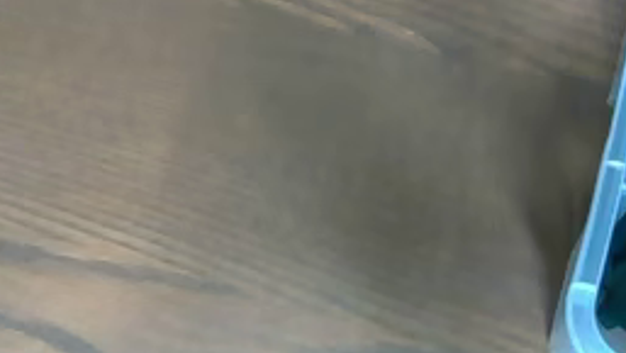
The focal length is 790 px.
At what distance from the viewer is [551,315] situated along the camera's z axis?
0.45m

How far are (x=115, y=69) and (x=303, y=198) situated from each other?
0.15 meters

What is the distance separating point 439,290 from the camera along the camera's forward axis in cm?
45.6

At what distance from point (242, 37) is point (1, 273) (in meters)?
0.21

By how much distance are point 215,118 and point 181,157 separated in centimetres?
3.3

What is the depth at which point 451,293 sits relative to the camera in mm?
455

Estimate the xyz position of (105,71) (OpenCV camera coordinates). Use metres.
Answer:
(-0.133, -0.068, 0.513)

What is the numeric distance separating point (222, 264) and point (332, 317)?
0.233ft

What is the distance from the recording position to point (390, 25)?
1.692 ft

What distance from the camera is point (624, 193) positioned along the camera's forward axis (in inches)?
14.81

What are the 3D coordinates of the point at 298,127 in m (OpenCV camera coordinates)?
(-0.009, -0.031, 0.494)

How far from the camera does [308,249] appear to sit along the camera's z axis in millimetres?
467

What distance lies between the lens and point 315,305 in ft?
1.50

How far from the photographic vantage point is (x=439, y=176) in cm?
47.8

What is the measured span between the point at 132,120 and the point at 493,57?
0.765ft

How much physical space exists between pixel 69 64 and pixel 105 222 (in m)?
0.11

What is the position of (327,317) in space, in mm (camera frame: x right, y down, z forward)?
(9, 79, 454)

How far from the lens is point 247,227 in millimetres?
474
